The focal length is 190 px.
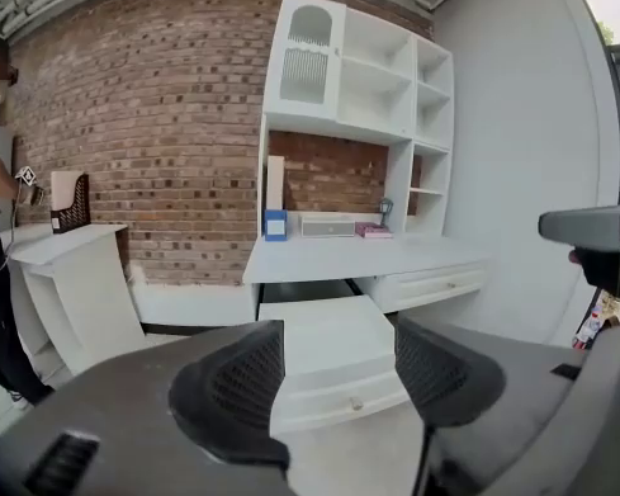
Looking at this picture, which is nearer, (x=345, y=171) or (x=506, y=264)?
(x=506, y=264)

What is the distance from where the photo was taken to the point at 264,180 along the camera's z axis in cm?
78.5

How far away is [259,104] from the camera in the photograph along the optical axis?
0.87 m

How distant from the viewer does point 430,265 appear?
0.56 m

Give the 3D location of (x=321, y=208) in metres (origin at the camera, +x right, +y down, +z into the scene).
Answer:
(0.066, -0.235, 1.127)

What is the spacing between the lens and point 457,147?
2.761 ft

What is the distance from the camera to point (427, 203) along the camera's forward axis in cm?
102.9

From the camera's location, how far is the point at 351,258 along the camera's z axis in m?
0.62

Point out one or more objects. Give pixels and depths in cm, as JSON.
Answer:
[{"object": "drawer", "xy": [329, 345], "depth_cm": 43.0}]

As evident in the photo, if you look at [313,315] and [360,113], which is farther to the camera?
[360,113]

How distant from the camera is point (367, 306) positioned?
1.856ft

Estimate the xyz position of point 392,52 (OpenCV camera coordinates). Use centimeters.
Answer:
(46.4, -118.2, 73.2)

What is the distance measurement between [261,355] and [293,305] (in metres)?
0.50

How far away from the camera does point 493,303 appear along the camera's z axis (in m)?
0.70

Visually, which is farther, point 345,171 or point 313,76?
point 345,171

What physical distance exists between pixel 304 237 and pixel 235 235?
49.1cm

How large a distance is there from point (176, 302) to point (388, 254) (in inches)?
49.07

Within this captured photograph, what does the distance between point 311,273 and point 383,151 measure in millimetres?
1000
